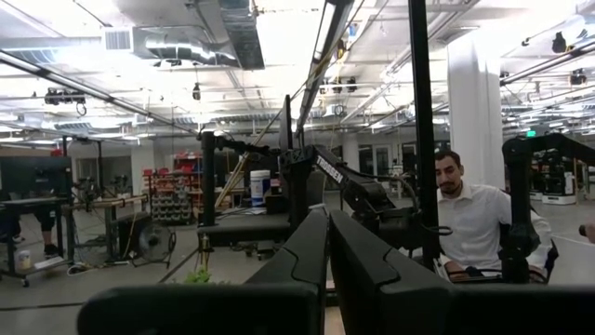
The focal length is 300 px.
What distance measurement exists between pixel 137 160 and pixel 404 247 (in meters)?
4.97

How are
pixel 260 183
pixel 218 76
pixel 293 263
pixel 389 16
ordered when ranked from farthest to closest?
pixel 218 76, pixel 389 16, pixel 260 183, pixel 293 263

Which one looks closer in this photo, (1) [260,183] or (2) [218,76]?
(1) [260,183]

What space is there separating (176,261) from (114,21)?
2.56 m

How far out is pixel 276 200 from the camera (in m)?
1.39

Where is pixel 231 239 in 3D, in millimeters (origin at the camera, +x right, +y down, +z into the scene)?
(-262, 266, 1157)

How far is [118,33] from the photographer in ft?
9.58

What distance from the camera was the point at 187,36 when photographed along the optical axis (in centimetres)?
312.1

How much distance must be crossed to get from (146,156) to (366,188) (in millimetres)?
4854

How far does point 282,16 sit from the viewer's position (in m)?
2.92

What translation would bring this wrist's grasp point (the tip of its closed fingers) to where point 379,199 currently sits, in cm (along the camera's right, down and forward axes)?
(14.2, 3.6, 46.3)

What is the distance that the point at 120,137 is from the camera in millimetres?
4651

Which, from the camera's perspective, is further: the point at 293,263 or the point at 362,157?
the point at 362,157

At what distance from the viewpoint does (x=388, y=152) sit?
4609 mm

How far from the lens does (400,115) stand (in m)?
4.61

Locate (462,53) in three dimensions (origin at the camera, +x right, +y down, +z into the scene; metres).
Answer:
(1.736, -1.249, 3.188)

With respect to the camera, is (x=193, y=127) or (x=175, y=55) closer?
(x=175, y=55)

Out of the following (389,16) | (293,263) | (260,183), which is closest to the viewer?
(293,263)

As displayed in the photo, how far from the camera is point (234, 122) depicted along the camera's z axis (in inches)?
188.90

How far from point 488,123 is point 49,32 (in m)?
4.55

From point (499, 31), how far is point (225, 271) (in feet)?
12.76

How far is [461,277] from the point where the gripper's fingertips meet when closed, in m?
0.94

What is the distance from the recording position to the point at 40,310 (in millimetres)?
2396

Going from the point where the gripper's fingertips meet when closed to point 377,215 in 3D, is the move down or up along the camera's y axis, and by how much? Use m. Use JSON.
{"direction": "down", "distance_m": 0.064}

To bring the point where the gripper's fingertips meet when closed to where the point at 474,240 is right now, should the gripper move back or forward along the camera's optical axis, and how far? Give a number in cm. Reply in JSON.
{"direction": "forward", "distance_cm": 112.8}

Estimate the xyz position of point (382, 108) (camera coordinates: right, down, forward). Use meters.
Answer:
(1.266, -0.951, 4.611)

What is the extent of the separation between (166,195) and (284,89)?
7.933 feet
